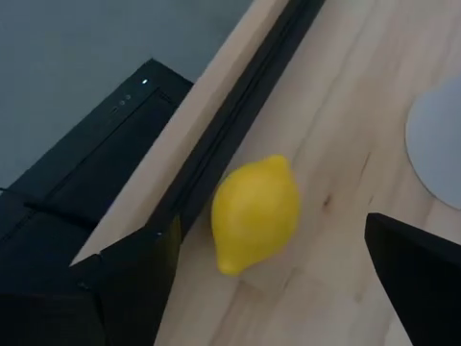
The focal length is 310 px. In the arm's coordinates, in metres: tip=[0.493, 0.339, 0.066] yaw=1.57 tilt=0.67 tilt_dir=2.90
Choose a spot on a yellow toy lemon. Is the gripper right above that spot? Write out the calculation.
Yellow toy lemon: pixel (256, 205)
Spot straight below the gripper: (254, 240)
Error right in the image ≈ 0.000 m
Error up in the image ≈ 0.015 m
Image right, in the arm's axes = (cos(yaw), sin(yaw)) = (cos(1.57), sin(1.57)) = (0.001, 1.000)
Image up, in the arm's axes = (-sin(yaw), cos(yaw)) = (-1.000, 0.001)
Move = error right * image right + error up * image up = 0.000 * (0.001, 1.000) + 0.015 * (-1.000, 0.001) = (-0.015, 0.000) m
New position = tip + move = (0.493, 0.339) + (-0.015, 0.000) = (0.478, 0.339) m
Length of the move = sqrt((-0.015)^2 + 0.000^2) = 0.015 m
Lined up (within 0.02 m)? 0.015 < 0.02, so yes
